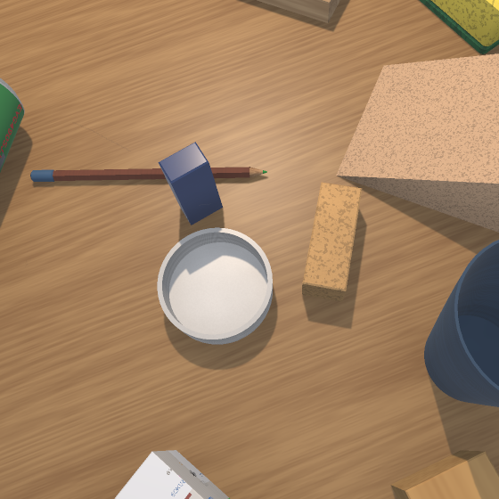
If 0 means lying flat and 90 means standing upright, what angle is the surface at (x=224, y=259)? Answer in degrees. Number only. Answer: 0
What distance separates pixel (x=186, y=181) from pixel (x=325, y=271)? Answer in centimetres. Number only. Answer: 8
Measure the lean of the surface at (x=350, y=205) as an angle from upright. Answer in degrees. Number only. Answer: 90
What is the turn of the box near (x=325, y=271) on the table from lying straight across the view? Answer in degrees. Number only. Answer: 78
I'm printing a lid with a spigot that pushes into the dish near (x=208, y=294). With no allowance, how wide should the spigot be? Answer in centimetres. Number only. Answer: 6
